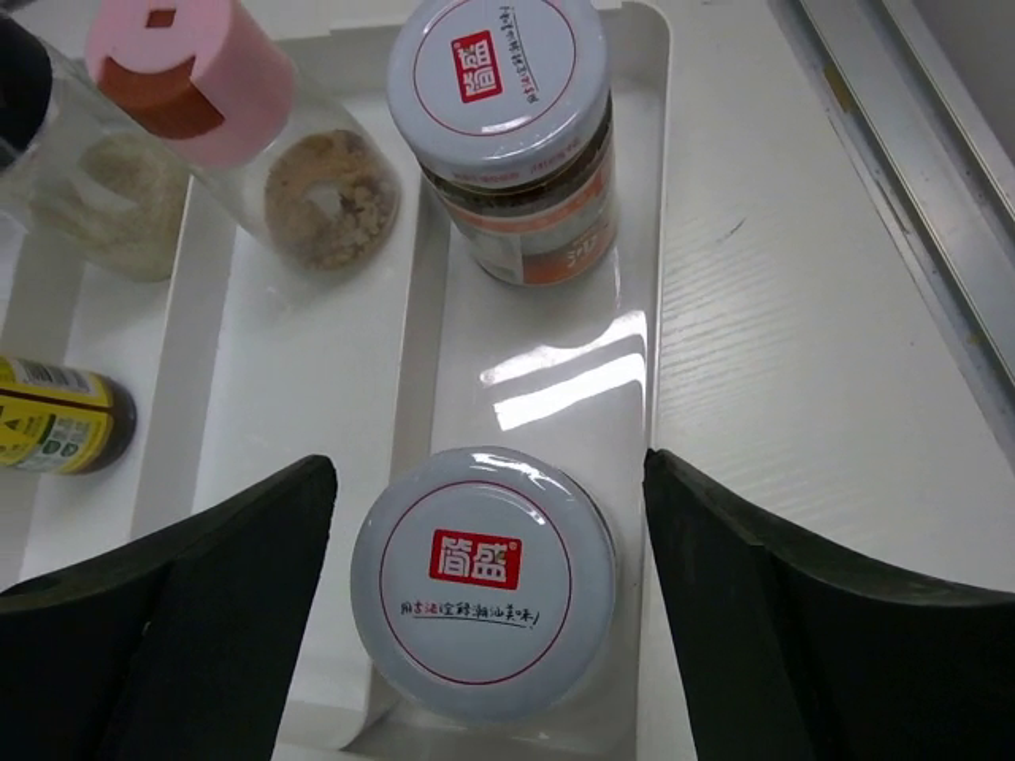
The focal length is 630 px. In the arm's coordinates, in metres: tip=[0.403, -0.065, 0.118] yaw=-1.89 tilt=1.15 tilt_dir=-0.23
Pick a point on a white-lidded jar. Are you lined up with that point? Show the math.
White-lidded jar: at (484, 579)
Spot straight below the gripper: (488, 466)
Error right in the picture: about 0.001 m
Error up in the picture: about -0.026 m
Picture right, in the arm's axes = (cos(yaw), sin(yaw)) = (cos(-1.89), sin(-1.89)) = (-0.314, -0.949)
Picture up, in the arm's axes = (-sin(yaw), cos(yaw)) = (0.949, -0.314)
Move = error right * picture right + error up * picture up = 0.001 * (-0.314, -0.949) + (-0.026) * (0.949, -0.314) = (-0.025, 0.007) m
Goal = tip + move = (0.403, -0.065) + (-0.025, 0.007) = (0.378, -0.058) m
Distance to move = sqrt((-0.025)^2 + 0.007^2) = 0.026 m
Lined up (within 0.02 m)? 0.026 >= 0.02, so no
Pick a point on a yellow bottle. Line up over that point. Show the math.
Yellow bottle: at (54, 422)
Spot straight below the gripper: (488, 466)
Error right in the picture: about -0.176 m
Error up in the picture: about 0.029 m
Picture right, in the arm's axes = (cos(yaw), sin(yaw)) = (cos(-1.89), sin(-1.89)) = (-0.314, -0.949)
Picture up, in the arm's axes = (-sin(yaw), cos(yaw)) = (0.949, -0.314)
Move = error right * picture right + error up * picture up = -0.176 * (-0.314, -0.949) + 0.029 * (0.949, -0.314) = (0.083, 0.158) m
Goal = tip + move = (0.403, -0.065) + (0.083, 0.158) = (0.486, 0.093) m
Distance to move = sqrt(0.083^2 + 0.158^2) = 0.178 m
Lined up before moving (within 0.02 m)? 0.178 >= 0.02, so no
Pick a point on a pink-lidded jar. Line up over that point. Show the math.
Pink-lidded jar: at (240, 127)
Spot straight below the gripper: (488, 466)
Error right in the picture: about -0.072 m
Error up in the picture: about 0.100 m
Picture right, in the arm's axes = (cos(yaw), sin(yaw)) = (cos(-1.89), sin(-1.89)) = (-0.314, -0.949)
Picture up, in the arm's axes = (-sin(yaw), cos(yaw)) = (0.949, -0.314)
Move = error right * picture right + error up * picture up = -0.072 * (-0.314, -0.949) + 0.100 * (0.949, -0.314) = (0.118, 0.037) m
Goal = tip + move = (0.403, -0.065) + (0.118, 0.037) = (0.521, -0.028) m
Distance to move = sqrt(0.118^2 + 0.037^2) = 0.124 m
Lined up before moving (within 0.02 m)? 0.124 >= 0.02, so no
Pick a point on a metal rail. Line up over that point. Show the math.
Metal rail: at (904, 175)
Spot straight below the gripper: (488, 466)
Error right in the picture: about 0.146 m
Error up in the picture: about 0.122 m
Picture right, in the arm's axes = (cos(yaw), sin(yaw)) = (cos(-1.89), sin(-1.89)) = (-0.314, -0.949)
Picture up, in the arm's axes = (-sin(yaw), cos(yaw)) = (0.949, -0.314)
Move = error right * picture right + error up * picture up = 0.146 * (-0.314, -0.949) + 0.122 * (0.949, -0.314) = (0.070, -0.177) m
Goal = tip + move = (0.403, -0.065) + (0.070, -0.177) = (0.473, -0.242) m
Distance to move = sqrt(0.070^2 + (-0.177)^2) = 0.190 m
Lined up before moving (within 0.02 m)? 0.190 >= 0.02, so no
